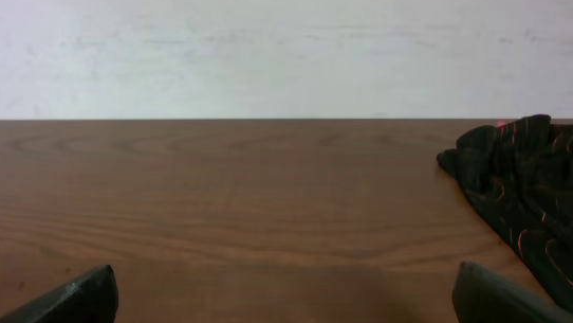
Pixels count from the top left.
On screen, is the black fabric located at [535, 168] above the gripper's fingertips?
Yes.
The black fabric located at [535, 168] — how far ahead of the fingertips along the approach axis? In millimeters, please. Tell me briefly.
Something like 304 millimeters.
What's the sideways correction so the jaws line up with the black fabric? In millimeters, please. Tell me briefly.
305 millimeters right to line up with the black fabric.
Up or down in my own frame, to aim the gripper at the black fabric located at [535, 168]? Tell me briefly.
It's down.
